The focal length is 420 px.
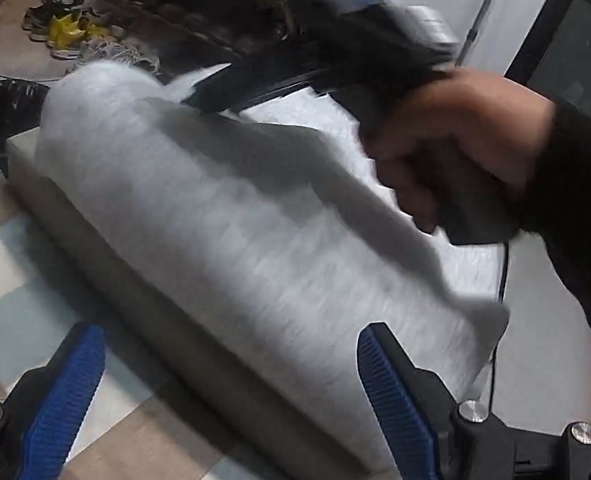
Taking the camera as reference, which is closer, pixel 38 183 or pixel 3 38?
pixel 38 183

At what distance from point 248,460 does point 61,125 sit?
18.4 cm

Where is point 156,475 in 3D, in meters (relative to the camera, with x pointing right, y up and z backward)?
(-0.057, -0.105, -0.159)

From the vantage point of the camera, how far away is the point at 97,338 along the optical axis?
101 millimetres

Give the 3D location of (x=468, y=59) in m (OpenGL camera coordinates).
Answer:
(0.537, 0.526, -1.117)

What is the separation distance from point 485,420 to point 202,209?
0.426ft

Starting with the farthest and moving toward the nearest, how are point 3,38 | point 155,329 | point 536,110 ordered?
point 3,38 > point 155,329 > point 536,110

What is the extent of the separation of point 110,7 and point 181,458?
5.808 feet

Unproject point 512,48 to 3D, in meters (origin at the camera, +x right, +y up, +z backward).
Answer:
(0.656, 0.542, -1.034)

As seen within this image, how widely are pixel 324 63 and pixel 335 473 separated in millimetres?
179

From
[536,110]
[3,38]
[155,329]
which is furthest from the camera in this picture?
[3,38]

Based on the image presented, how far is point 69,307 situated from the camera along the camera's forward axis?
0.197m

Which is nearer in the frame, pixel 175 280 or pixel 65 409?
pixel 65 409

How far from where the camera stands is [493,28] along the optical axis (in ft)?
3.375

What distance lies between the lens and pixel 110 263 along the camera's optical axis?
7.75 inches

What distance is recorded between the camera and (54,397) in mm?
72

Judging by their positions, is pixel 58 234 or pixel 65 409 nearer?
pixel 65 409

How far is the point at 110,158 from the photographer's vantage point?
6.66 inches

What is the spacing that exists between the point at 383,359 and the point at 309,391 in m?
0.065

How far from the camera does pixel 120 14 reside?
1.383m

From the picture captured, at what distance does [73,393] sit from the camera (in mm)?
81

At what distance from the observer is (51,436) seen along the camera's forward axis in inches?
2.63
